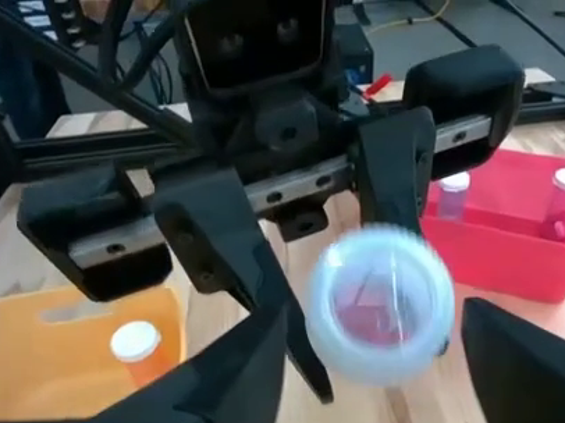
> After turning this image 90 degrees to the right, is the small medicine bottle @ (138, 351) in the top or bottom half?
top
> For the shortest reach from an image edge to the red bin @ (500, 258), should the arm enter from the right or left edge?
right
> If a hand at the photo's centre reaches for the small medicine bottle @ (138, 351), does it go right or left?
left
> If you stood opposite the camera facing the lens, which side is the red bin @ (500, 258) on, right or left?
left
